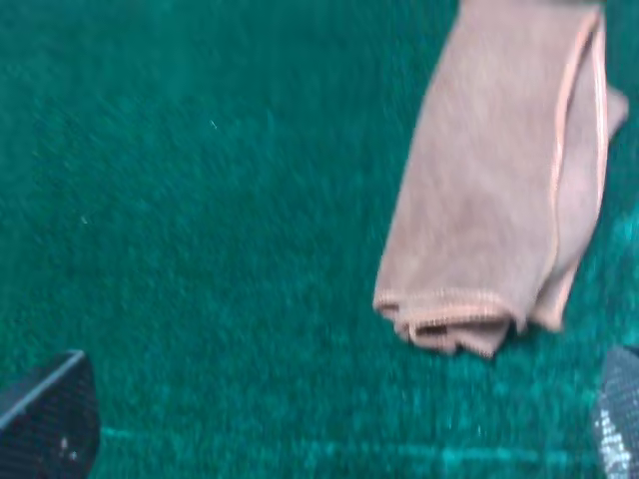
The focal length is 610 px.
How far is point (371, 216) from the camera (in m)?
0.316
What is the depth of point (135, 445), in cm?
30.7
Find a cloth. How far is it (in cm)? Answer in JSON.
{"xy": [499, 200], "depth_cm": 29.8}
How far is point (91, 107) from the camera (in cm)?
32.5
